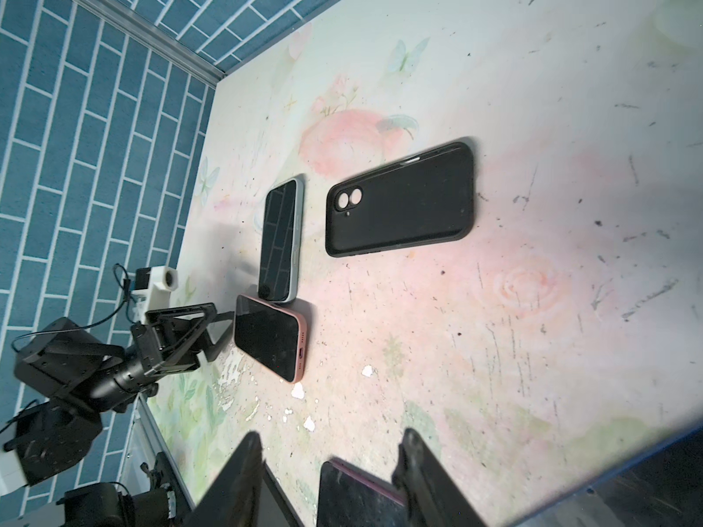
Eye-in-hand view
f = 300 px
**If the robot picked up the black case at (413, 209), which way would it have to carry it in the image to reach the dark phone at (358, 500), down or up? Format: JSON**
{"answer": "down"}

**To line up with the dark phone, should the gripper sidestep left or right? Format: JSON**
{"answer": "right"}

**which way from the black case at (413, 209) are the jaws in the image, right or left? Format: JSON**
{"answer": "left"}

